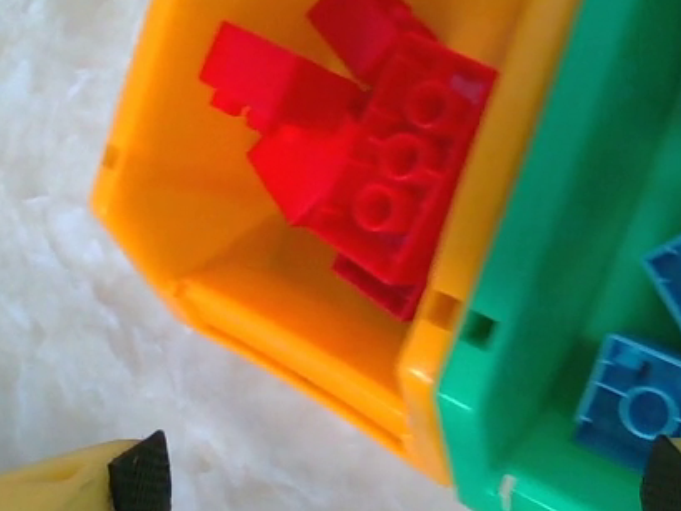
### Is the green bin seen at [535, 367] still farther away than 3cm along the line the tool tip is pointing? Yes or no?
yes

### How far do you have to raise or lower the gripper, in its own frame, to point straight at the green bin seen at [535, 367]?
down by 2.7cm

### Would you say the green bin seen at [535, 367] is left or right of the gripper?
right

